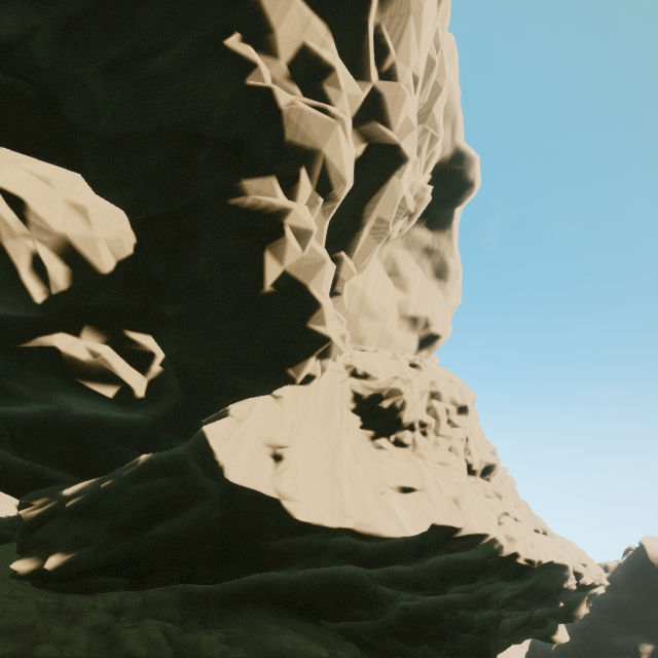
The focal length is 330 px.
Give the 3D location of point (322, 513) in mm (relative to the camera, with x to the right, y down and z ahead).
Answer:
(-140, 3870, 6898)

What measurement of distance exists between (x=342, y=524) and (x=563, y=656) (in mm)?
66237

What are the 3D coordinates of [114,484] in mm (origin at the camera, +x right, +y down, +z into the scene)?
(-5625, 4087, 8633)

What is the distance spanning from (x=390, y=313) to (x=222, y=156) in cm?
1563

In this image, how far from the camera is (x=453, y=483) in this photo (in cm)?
1114

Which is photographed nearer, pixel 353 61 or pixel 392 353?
pixel 353 61

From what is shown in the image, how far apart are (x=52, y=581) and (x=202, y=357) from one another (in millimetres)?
7029

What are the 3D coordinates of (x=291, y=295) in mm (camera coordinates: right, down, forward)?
(-1384, -1232, 12133)

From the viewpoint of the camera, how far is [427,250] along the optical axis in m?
27.4

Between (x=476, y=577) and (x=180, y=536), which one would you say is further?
(x=476, y=577)

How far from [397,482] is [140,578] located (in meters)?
6.69

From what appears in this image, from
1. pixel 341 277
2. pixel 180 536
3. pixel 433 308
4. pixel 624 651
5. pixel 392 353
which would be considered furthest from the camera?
pixel 624 651

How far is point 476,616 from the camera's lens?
697 inches

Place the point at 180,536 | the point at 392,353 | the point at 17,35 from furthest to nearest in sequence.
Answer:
the point at 392,353 → the point at 17,35 → the point at 180,536

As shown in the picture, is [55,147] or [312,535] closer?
[312,535]

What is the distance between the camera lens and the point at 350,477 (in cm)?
921

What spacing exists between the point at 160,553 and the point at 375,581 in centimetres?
1067

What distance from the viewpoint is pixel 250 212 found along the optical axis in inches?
437

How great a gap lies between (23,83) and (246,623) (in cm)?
1990

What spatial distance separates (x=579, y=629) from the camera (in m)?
48.5

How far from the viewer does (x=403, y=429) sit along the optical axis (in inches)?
527

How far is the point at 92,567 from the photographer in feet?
21.5

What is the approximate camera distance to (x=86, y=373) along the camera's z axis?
9.20 m
